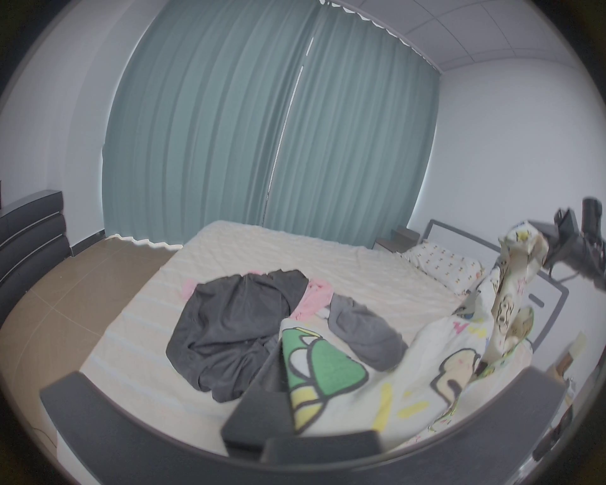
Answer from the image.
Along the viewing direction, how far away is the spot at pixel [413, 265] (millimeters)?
1242 mm.
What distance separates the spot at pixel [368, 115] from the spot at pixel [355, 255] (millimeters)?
1297 mm.
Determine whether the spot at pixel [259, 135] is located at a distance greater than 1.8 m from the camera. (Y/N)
N.
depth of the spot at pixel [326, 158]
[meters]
1.331 m.
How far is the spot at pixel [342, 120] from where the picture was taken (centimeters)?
122.3 cm.
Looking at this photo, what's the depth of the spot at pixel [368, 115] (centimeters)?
122.2 cm.
